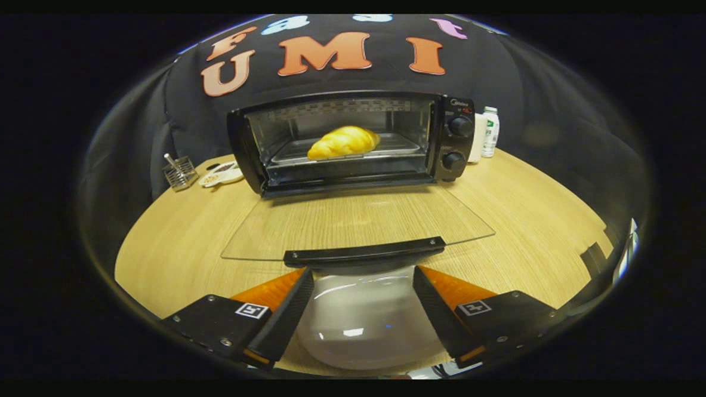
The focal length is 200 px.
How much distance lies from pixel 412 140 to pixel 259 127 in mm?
266

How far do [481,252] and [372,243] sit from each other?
0.436ft

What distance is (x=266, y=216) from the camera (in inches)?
11.18

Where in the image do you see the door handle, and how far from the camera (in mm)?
(365, 252), 154 mm

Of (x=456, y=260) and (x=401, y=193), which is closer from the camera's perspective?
(x=456, y=260)

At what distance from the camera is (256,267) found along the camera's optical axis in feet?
0.649

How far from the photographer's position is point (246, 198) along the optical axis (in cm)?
34.4

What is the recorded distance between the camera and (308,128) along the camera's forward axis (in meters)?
0.438

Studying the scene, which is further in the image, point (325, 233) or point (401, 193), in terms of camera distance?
point (401, 193)

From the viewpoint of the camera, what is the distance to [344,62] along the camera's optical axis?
62.9 cm

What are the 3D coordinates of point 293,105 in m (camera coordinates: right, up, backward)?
(-0.082, 0.145, -0.230)

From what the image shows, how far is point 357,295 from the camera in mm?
153

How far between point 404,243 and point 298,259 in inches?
3.58

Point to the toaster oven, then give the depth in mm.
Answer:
(354,175), 304 mm

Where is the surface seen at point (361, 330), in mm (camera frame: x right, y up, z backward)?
(6, -121, -122)

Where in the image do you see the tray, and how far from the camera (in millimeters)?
(393, 144), 334 millimeters

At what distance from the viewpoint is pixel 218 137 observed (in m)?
0.825

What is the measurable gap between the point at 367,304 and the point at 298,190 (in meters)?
0.217

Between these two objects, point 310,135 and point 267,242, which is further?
point 310,135

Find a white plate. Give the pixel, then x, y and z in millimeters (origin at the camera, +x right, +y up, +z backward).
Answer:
[360,328], at (5, -119, -124)

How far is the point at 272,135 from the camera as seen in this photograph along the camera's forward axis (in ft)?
1.063
